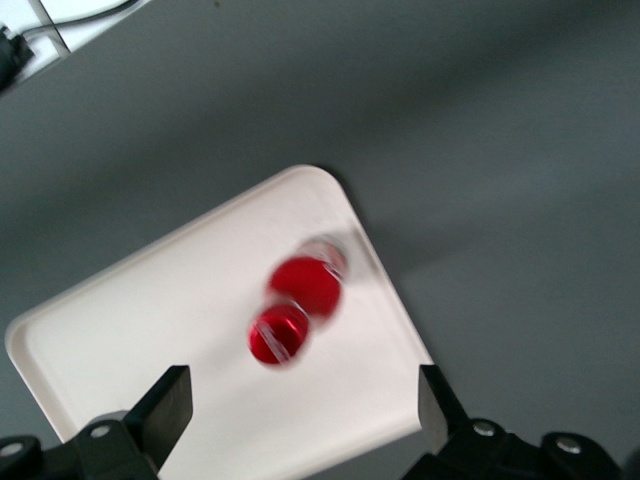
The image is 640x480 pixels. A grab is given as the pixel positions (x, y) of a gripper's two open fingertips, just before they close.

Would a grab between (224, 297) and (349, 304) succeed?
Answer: Yes

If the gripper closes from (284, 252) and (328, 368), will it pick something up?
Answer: Yes

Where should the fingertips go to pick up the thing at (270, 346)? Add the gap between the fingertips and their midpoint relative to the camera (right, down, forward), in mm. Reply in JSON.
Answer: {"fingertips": [[243, 301], [327, 337]], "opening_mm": 49, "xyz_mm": [-21, 42, 207]}

